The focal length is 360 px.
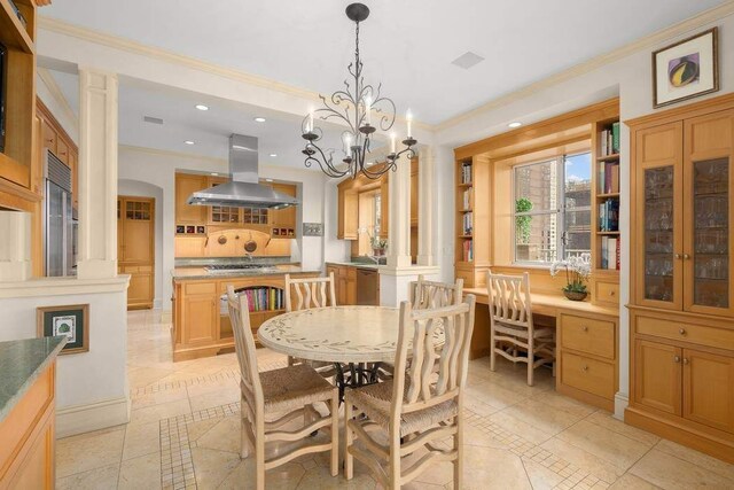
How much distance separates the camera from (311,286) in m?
3.31

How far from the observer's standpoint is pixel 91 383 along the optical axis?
2.40 meters

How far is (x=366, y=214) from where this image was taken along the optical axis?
22.4ft

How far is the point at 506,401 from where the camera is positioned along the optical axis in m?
2.87

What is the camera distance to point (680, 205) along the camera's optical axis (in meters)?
2.26

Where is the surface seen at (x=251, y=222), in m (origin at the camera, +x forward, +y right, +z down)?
(6.88, -2.22, -0.44)

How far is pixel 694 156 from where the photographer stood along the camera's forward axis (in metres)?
2.21

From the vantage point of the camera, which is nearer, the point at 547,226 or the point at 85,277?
the point at 85,277

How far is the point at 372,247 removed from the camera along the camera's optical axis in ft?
21.1

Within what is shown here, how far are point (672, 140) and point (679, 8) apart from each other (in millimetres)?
773

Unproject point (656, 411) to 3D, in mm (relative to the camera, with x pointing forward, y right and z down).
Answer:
(2350, 1908, 1096)

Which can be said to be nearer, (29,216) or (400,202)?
(29,216)

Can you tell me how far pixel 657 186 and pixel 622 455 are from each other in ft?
5.65

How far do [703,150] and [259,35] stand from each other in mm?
2924

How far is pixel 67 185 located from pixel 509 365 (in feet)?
16.7

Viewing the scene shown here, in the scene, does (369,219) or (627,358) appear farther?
(369,219)

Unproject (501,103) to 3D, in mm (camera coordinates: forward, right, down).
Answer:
(3453, 1305, -1366)

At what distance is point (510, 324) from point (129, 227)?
6.44 m

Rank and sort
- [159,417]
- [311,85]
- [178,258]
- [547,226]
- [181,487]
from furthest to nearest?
[178,258] > [547,226] > [311,85] > [159,417] > [181,487]

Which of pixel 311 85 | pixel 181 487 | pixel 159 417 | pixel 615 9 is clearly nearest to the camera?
pixel 181 487

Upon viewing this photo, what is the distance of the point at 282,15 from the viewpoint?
2215 mm

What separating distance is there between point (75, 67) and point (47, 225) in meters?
1.55

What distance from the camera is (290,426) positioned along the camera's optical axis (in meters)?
2.43
